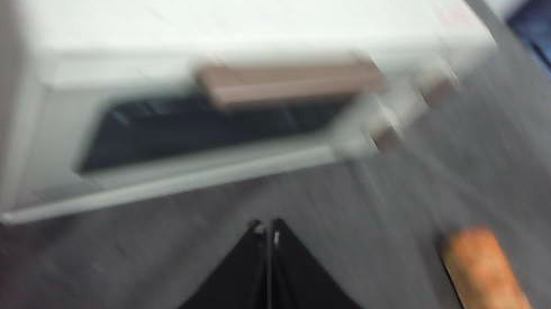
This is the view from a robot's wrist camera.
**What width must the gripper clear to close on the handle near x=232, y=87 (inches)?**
0.8 in.

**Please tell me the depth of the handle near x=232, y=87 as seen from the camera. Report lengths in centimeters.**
26.7 cm.

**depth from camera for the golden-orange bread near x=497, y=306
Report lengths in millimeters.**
471 mm.

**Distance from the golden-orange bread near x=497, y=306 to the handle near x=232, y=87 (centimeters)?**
36.1 cm.

